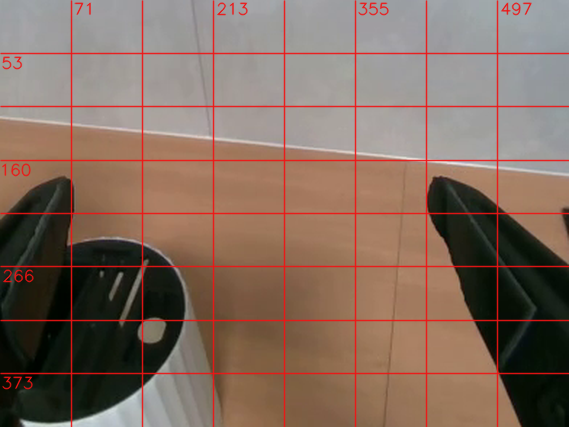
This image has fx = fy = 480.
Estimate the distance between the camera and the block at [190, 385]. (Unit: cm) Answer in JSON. {"result_cm": 32.6}
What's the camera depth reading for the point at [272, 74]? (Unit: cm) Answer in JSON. {"result_cm": 69.2}
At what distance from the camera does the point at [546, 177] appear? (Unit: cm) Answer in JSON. {"result_cm": 71.1}
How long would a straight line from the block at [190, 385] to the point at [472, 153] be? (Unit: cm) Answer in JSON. {"result_cm": 55.4}
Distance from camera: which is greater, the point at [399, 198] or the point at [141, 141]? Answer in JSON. {"result": "point at [141, 141]"}
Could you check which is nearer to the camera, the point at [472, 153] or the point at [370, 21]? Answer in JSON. {"result": "point at [370, 21]"}
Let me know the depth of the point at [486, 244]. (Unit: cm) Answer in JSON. {"result_cm": 10.3}
